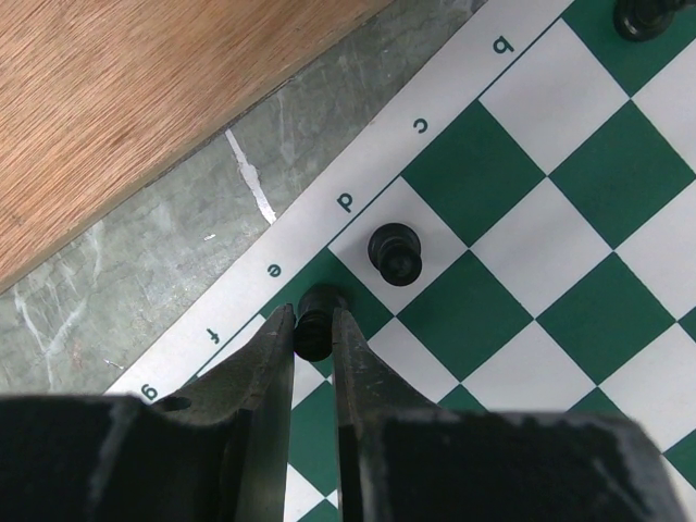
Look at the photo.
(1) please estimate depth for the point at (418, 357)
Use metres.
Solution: Approximately 0.181 metres
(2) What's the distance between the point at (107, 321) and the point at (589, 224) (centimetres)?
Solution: Approximately 18.7 centimetres
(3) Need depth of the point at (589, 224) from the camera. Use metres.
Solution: Approximately 0.170 metres
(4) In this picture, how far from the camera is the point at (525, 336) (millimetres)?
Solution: Approximately 178 millimetres
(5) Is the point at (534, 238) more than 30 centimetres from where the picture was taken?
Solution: No
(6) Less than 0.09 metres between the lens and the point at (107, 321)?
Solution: No
